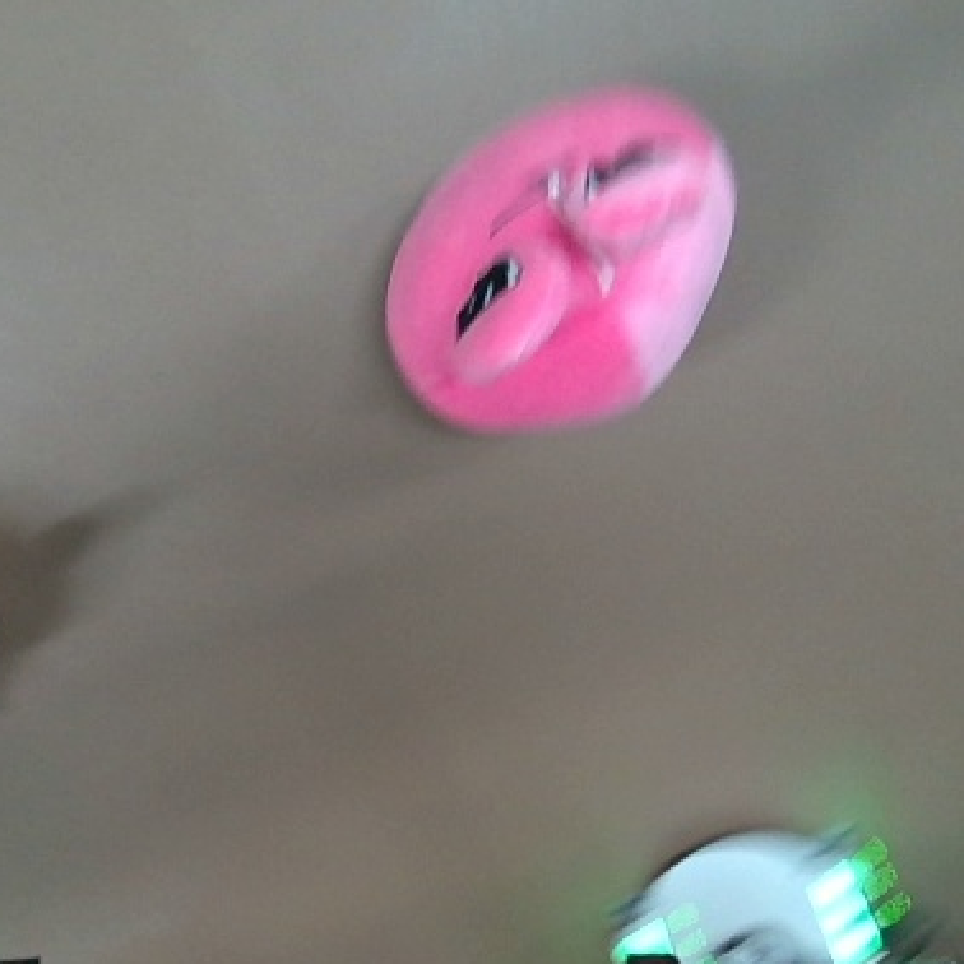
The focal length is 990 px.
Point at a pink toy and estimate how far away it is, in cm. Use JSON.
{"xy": [557, 263], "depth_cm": 41.5}
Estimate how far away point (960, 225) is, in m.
0.553
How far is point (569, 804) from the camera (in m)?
0.758
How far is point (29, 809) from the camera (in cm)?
79.1
